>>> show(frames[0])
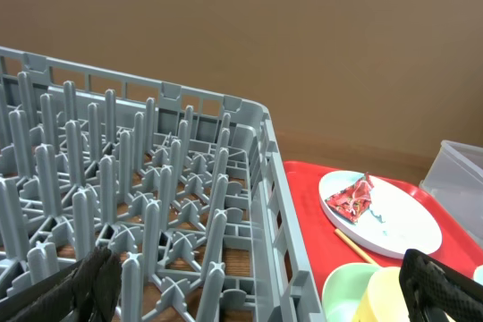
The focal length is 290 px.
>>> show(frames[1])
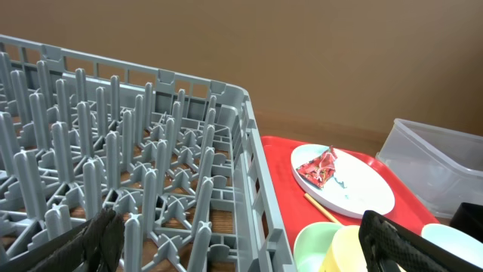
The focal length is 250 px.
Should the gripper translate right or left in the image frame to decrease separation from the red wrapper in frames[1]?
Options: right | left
right
